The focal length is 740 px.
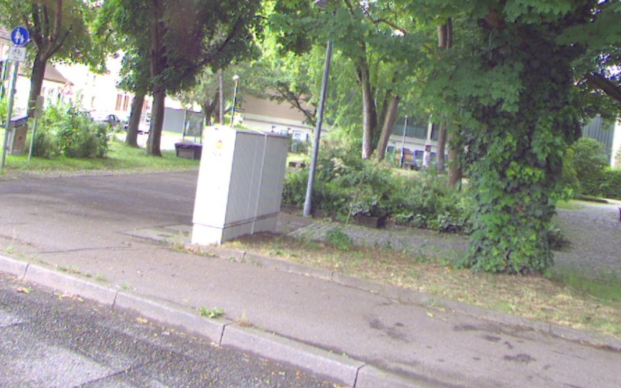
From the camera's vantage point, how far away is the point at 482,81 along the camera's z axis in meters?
7.90

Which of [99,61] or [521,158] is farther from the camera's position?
[99,61]

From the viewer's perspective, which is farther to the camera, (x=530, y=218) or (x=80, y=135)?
(x=80, y=135)

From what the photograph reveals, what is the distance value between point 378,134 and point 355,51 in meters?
35.6

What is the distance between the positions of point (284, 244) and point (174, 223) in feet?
8.71

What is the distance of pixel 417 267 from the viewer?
881 cm

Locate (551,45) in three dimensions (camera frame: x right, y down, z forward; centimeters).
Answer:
(276, -164, 851)

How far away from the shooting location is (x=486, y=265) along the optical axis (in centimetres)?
869

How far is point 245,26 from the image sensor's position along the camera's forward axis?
2793cm

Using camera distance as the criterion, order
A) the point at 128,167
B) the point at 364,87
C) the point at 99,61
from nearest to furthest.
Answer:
1. the point at 128,167
2. the point at 99,61
3. the point at 364,87

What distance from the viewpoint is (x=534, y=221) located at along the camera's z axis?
28.6 feet

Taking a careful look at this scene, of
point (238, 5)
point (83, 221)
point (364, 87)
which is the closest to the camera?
point (83, 221)

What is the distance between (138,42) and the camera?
31.5m

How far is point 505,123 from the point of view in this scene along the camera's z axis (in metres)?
8.61

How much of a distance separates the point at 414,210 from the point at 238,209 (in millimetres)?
7849

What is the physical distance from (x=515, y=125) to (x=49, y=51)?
2518 cm

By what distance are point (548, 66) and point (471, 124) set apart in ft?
4.82

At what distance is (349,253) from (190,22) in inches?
744

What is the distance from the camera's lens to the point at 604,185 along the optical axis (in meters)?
54.3

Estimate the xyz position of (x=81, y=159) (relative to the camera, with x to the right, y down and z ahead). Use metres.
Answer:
(-6.46, -0.94, 20.48)

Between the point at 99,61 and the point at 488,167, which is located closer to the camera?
the point at 488,167

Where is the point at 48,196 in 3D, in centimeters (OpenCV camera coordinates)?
(-428, 4, 1188)

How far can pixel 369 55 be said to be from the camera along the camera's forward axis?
780 centimetres
